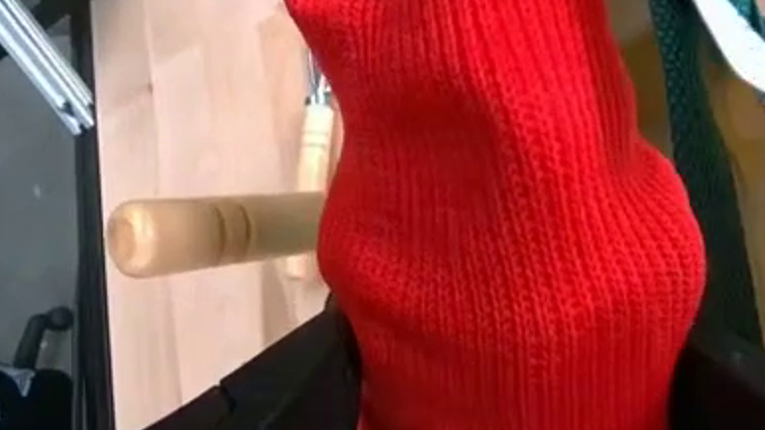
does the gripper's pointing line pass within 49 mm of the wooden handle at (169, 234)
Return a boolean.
false
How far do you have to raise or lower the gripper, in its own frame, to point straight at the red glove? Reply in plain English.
About 25 mm up.
